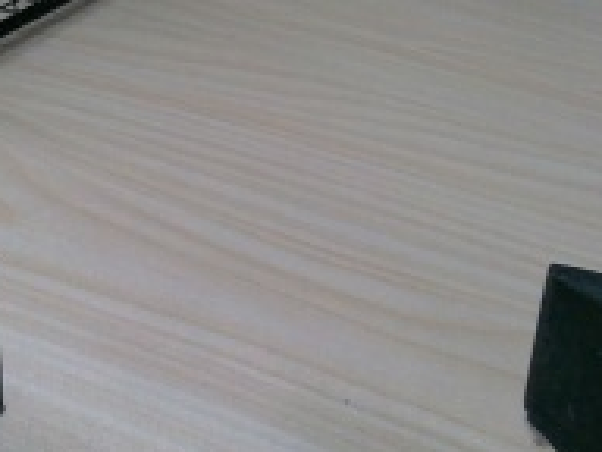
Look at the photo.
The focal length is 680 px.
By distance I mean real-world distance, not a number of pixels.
Judging from the image, how far is the point at (271,1) from the point at (208,92)? About 0.101 m
am i right that the point at (214,258) is further from camera than the point at (48,447)
Answer yes or no. Yes
I need to know: is the point at (17,431) over 0.3 m from the camera? Answer yes or no. No
